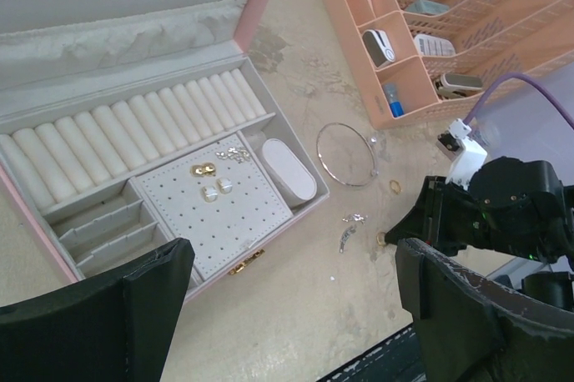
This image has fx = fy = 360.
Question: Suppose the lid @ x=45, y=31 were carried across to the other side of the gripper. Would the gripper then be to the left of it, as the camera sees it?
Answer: yes

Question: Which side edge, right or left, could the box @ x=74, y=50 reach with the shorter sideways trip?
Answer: left

